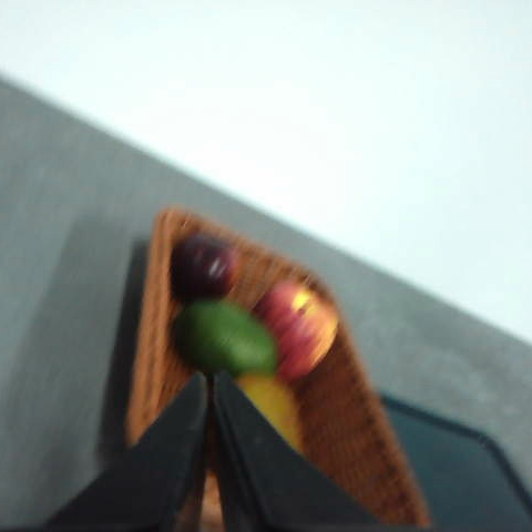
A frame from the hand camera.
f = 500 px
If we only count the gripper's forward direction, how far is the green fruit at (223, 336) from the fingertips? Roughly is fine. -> 21 cm more.
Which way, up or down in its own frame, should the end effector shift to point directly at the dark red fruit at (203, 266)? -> The gripper should go down.
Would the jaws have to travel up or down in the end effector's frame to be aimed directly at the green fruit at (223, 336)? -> Move down.
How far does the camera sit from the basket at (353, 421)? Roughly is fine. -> It's about 38 cm away.
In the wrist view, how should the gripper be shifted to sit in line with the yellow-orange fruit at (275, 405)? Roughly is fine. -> Shift 4 cm right and 12 cm down.
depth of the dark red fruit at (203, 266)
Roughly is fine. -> It's 42 cm away.
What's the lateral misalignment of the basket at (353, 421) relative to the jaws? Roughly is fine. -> Around 10 cm right.
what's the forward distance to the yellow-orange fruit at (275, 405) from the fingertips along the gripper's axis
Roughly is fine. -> Around 16 cm to go.
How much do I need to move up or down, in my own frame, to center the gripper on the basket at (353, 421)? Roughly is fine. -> A correction of 17 cm down.
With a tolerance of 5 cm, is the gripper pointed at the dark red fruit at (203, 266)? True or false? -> False
